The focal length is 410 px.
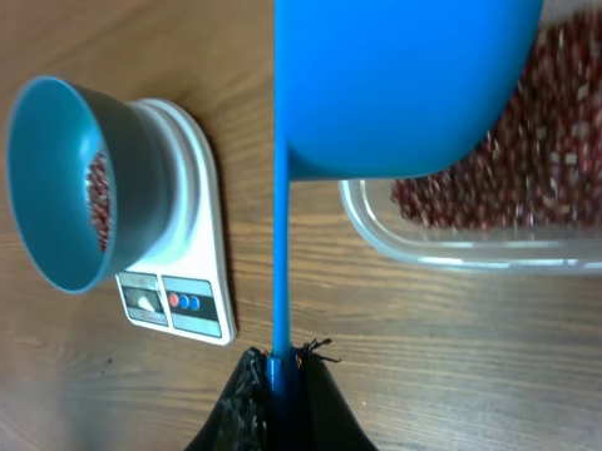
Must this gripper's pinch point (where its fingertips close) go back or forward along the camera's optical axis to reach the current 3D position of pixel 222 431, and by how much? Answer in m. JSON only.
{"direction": "back", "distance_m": 0.035}

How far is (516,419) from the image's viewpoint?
0.242 m

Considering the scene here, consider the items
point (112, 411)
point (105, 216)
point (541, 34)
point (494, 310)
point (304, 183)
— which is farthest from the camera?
point (112, 411)

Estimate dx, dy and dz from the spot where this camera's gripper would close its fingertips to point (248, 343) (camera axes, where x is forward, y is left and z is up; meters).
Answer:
(0.262, 0.044, -0.070)

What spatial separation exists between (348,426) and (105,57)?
46.9 cm

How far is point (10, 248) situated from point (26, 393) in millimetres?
248

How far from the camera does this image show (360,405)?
302 millimetres

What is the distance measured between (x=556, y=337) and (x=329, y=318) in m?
0.145

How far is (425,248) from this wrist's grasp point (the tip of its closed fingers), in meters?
0.115

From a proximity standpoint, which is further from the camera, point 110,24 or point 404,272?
point 110,24

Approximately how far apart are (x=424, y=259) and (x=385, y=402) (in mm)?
150

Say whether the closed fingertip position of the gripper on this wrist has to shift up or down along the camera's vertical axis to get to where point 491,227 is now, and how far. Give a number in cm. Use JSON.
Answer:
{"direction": "up", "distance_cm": 3.3}

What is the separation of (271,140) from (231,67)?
0.073 meters

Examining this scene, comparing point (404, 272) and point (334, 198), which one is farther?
point (334, 198)

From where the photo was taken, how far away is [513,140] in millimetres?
197

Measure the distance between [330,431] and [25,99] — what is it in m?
0.364

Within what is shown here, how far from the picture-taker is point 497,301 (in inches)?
9.42

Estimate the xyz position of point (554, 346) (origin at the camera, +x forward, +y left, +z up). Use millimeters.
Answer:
(226, -141, -67)

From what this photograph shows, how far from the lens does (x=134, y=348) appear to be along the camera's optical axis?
461 millimetres

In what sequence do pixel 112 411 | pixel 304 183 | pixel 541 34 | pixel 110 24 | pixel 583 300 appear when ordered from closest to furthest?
pixel 541 34 < pixel 583 300 < pixel 304 183 < pixel 110 24 < pixel 112 411

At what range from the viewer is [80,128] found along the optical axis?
1.193 ft

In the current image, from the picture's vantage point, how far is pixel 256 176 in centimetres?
32.8

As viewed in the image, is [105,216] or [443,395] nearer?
[443,395]

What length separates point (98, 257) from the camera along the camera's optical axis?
367 millimetres

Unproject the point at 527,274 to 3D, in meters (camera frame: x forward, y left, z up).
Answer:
(0.229, -0.127, -0.028)

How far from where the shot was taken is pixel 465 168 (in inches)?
8.23

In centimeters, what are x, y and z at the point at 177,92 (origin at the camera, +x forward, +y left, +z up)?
(36.8, 11.3, 12.2)
